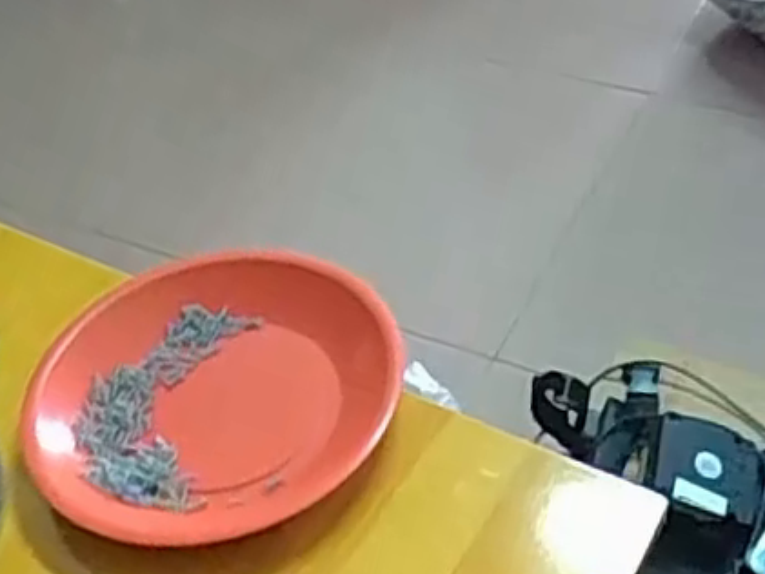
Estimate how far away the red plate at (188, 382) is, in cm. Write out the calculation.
Opposite edges: (25, 399), (400, 399)
Physical size ≈ 20.2 cm
Size in the image = 400 − 25 = 375 px
Focal length ≈ 1080 px
Distance = focal length × physical size / size in the image = 1080 × 20.2 / 375 = 58.2 cm
